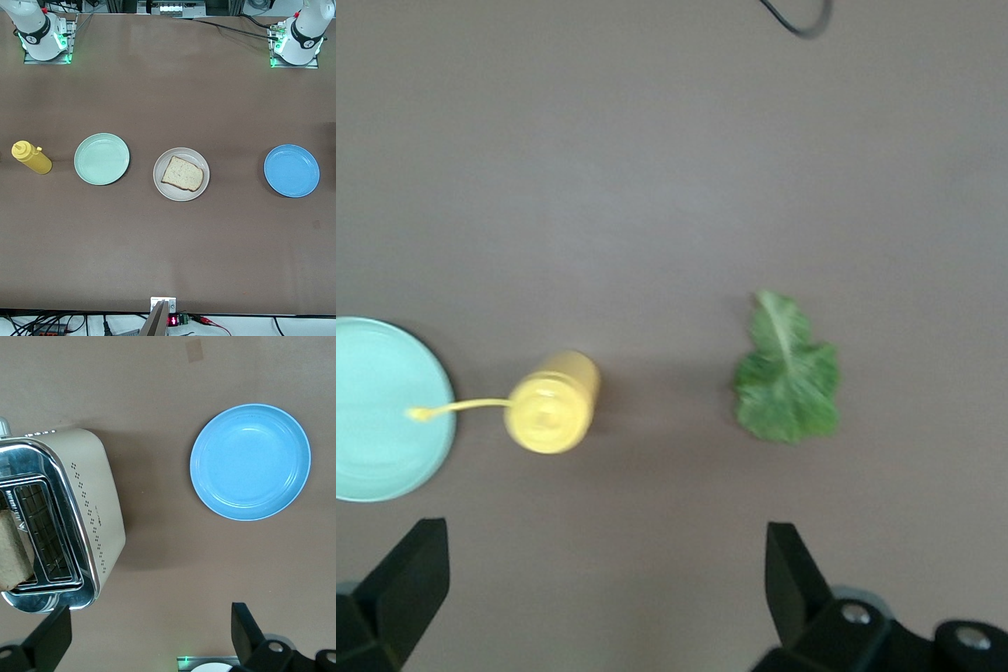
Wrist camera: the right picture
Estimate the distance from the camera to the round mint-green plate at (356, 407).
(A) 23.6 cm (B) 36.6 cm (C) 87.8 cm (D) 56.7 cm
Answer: (D) 56.7 cm
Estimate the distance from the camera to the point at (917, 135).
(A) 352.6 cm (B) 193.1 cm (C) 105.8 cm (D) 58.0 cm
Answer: (D) 58.0 cm
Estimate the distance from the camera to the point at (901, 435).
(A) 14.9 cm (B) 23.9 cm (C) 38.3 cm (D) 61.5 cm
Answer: (D) 61.5 cm
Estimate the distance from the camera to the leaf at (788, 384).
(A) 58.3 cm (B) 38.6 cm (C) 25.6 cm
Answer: (A) 58.3 cm
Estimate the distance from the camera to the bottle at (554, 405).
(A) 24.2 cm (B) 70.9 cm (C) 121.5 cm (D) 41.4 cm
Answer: (D) 41.4 cm
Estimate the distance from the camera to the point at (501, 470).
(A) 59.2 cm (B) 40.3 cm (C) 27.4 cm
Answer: (A) 59.2 cm
